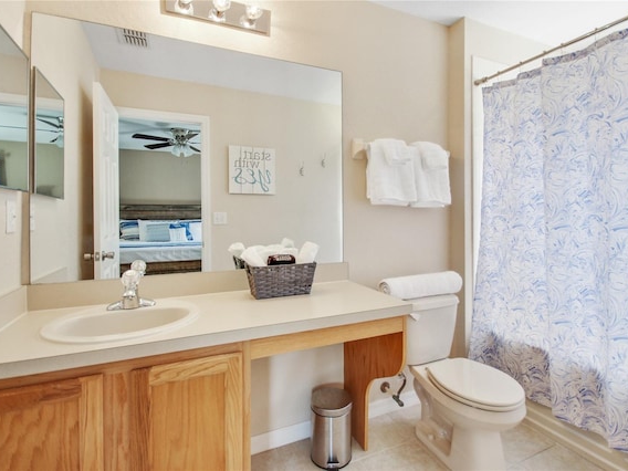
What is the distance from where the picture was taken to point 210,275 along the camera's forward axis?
1635 millimetres

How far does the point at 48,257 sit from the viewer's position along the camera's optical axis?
53.9 inches

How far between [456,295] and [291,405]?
1216mm

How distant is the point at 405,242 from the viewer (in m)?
2.13

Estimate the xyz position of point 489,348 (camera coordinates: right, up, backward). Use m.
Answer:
(1.13, -0.73, -2.10)

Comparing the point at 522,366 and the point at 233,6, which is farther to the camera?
the point at 522,366

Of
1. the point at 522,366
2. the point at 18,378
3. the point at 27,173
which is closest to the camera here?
the point at 18,378

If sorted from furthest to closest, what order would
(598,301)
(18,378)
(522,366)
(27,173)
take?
(522,366)
(598,301)
(27,173)
(18,378)

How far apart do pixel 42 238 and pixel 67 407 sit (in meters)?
0.74

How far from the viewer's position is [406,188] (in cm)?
197

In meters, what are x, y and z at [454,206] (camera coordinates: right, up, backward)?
(0.97, 0.20, -2.24)

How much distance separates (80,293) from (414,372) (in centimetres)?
166

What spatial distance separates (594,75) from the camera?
155 centimetres

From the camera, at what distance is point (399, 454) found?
172cm

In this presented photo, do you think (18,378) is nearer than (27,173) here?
Yes

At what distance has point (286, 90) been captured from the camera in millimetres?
1797

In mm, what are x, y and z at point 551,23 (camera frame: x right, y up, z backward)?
(1579, 1407, -2156)

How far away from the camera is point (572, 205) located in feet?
5.39

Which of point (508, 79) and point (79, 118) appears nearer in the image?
point (79, 118)

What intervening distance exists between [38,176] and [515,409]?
7.12 ft

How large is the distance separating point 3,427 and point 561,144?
2439 mm

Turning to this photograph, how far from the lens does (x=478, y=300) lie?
6.94 ft

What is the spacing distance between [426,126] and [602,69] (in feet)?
2.97
